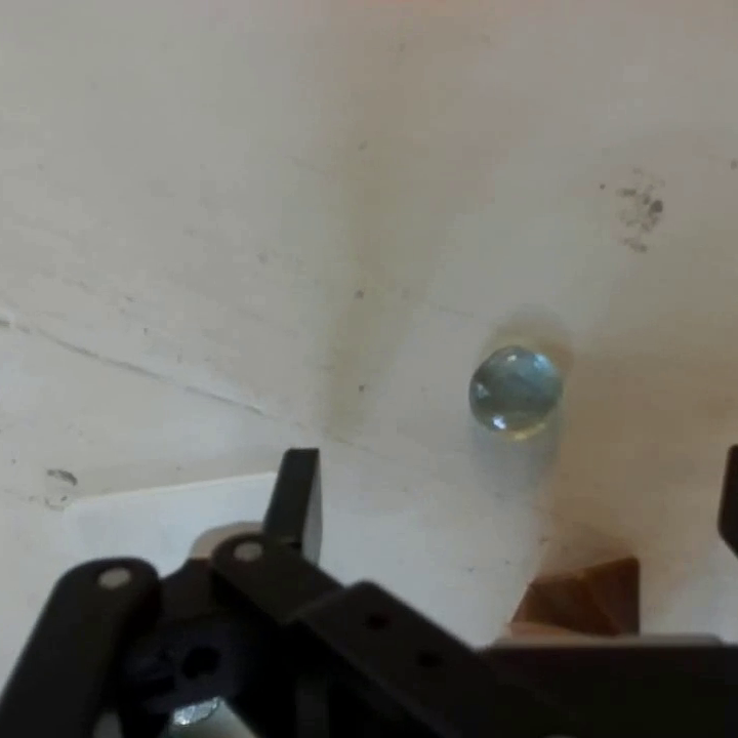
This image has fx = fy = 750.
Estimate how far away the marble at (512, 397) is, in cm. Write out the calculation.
Real size ≈ 2.0 cm
Opposite edges: (498, 433), (532, 348)
Size in pixels = √((532 − 498)² + (433 − 348)²) = 92 px
Distance = focal length × real size / size in pixels = 750 × 2.0 / 92 = 16.3 cm
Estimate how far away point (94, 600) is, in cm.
10.2
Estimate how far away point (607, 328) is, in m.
0.160
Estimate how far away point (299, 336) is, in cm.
16.1
